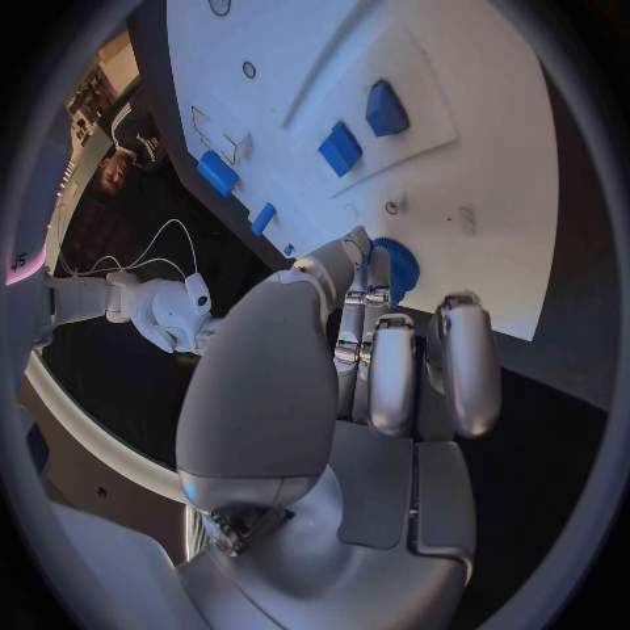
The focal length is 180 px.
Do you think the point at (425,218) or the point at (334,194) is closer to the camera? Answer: point at (425,218)
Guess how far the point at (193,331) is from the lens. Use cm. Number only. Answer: 26.6
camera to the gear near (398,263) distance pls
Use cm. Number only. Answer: 14.8
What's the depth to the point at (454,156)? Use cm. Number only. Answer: 6.2
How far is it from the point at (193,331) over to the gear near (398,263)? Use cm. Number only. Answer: 31.6
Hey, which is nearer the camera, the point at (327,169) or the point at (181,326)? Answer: point at (327,169)
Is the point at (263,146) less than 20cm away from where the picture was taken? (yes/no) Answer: yes
